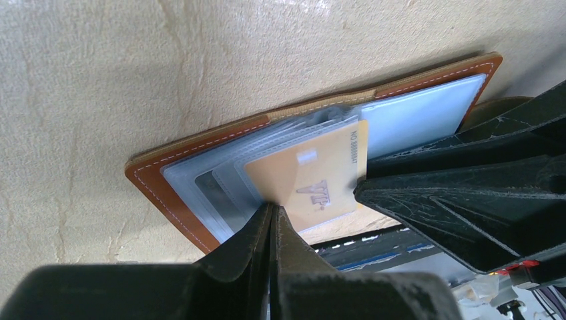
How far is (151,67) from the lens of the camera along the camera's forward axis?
0.084m

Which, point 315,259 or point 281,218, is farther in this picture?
point 281,218

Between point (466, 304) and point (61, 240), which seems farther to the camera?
point (466, 304)

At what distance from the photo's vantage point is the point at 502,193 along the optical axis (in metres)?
0.116

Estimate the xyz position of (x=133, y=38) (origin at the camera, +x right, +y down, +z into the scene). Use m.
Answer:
(-0.041, -0.033, 0.076)

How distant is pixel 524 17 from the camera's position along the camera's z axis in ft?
0.384

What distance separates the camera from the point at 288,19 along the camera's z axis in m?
0.086

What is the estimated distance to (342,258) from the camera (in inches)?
11.19

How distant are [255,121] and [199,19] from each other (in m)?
0.042

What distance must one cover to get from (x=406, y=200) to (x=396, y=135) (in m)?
0.033

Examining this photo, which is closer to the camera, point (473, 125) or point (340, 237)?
point (473, 125)

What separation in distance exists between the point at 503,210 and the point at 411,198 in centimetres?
4.0

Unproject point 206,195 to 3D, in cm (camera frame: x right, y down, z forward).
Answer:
(-3.6, 1.5, 12.6)

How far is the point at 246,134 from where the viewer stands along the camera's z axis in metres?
0.112

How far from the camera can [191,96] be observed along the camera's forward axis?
0.095 m

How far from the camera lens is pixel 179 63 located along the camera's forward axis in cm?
8.6

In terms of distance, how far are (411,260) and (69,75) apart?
1.358 feet

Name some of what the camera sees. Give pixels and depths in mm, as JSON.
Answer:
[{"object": "gold credit card", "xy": [314, 183], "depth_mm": 145}]
